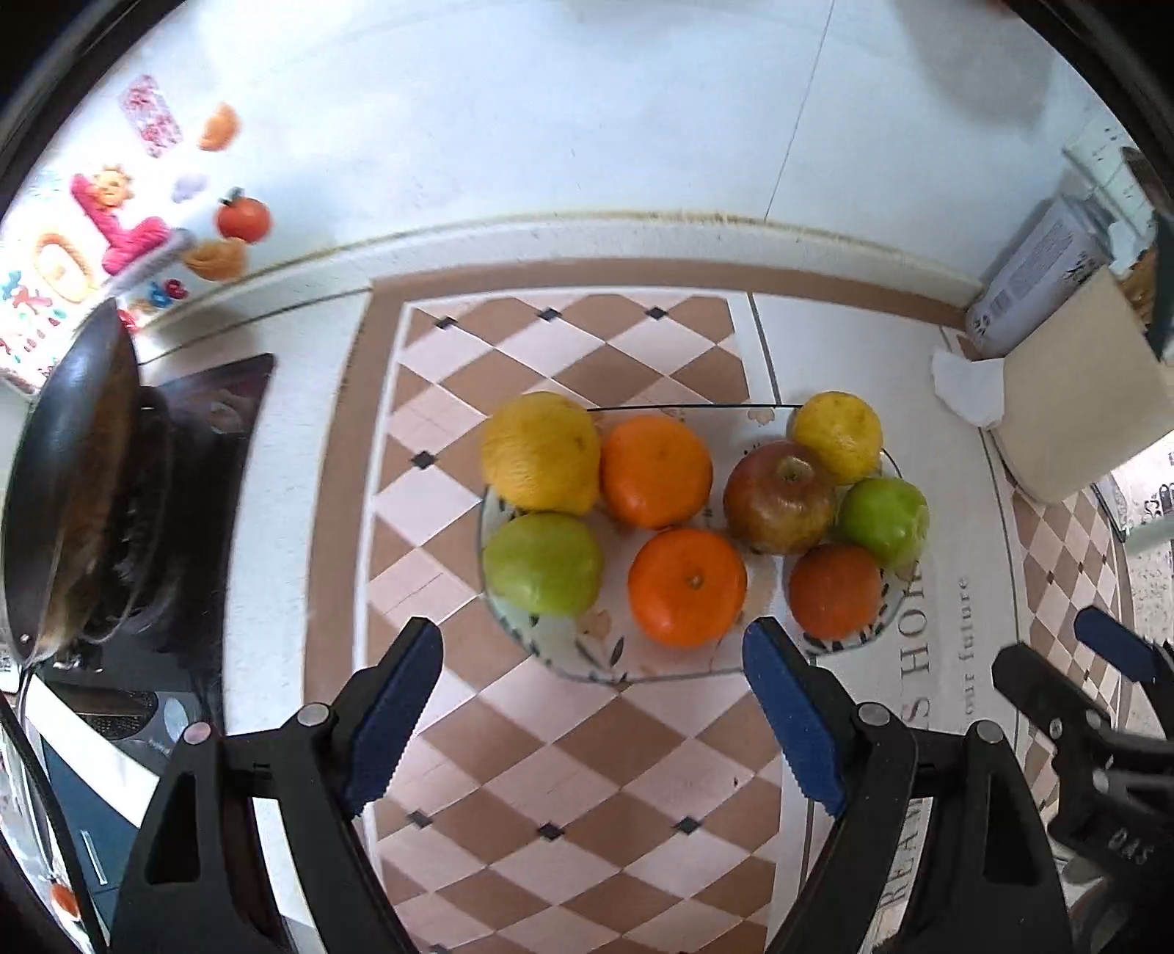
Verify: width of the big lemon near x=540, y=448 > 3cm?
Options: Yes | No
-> Yes
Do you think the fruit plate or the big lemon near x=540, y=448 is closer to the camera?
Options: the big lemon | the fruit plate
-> the big lemon
